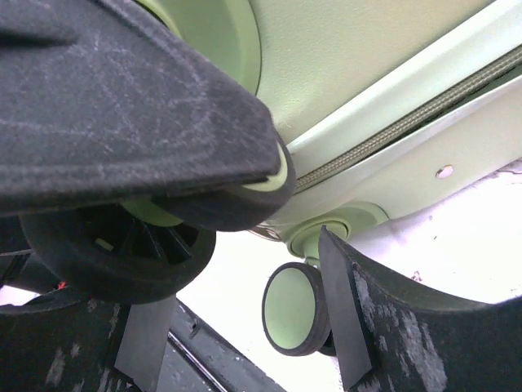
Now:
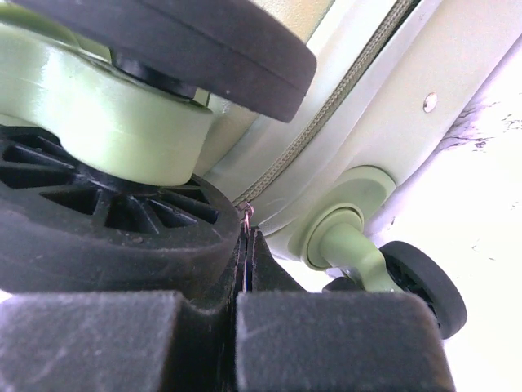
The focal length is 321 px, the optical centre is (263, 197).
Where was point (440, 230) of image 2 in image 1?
[482, 260]
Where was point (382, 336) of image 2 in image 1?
on the gripper
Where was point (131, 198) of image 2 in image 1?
moved
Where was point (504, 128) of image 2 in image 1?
out of view
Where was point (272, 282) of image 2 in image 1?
on the gripper
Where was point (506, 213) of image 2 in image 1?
out of view
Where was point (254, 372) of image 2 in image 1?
on the gripper
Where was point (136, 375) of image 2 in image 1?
on the gripper
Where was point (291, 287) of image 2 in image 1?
on the gripper
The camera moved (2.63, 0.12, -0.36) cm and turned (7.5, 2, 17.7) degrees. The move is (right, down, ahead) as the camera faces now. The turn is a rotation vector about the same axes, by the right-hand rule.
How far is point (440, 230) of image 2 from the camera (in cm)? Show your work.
Same point in image 1: (482, 260)
Lens distortion: small
With the camera's turn undone = (482, 260) rotated by (-7.5, -2, -17.7) degrees = (485, 233)
Disparity in x = 485 - 440 = 45 px
Pixels from centre = 485 - 263 = 222 px
Depth = (focal length · move right - pixels from centre · move ahead) / disparity = (321 · 2.63 - 222 · (-0.36)) / 45 = (844.23 - (-79.92)) / 45 = 924.15 / 45 = 20.5 cm
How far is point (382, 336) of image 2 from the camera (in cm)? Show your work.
Same point in image 1: it moves with the camera, so can't triangulate
Depth by eye ≈ 3.2 cm
